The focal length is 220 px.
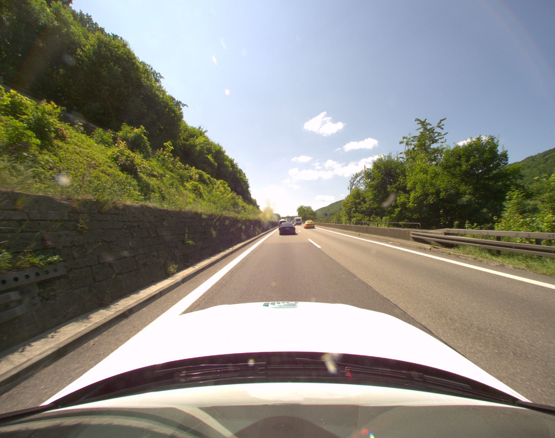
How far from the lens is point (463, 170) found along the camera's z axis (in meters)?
16.6

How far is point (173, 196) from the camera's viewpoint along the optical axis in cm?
1181

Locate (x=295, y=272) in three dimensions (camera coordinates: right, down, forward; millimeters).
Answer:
(544, 1580, 6540)

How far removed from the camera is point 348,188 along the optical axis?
49.1 meters

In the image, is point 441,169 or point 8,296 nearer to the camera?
point 8,296

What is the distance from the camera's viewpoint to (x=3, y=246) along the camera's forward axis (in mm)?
2704

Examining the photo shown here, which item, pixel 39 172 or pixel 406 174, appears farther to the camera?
pixel 406 174

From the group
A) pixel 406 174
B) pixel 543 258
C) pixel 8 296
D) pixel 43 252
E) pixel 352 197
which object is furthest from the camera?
pixel 352 197

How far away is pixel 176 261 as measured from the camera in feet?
21.3

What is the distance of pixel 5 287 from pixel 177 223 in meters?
4.84

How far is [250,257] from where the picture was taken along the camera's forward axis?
9.36m

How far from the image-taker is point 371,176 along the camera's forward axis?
23.6 metres

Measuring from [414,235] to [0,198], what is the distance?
15176 mm

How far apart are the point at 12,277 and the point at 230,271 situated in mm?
4573

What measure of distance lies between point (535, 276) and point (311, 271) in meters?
5.74

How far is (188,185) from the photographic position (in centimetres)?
1739

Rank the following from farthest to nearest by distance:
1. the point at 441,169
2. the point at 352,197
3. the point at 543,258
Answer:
the point at 352,197, the point at 441,169, the point at 543,258

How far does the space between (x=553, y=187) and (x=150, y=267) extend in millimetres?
16307

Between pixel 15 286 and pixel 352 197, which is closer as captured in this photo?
pixel 15 286

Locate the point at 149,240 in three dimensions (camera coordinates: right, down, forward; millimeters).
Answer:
(-3287, 542, 5568)

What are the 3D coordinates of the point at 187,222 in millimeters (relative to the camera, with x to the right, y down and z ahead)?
(-3385, 128, 8153)

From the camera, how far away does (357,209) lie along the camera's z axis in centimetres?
3412

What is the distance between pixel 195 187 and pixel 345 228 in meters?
19.2
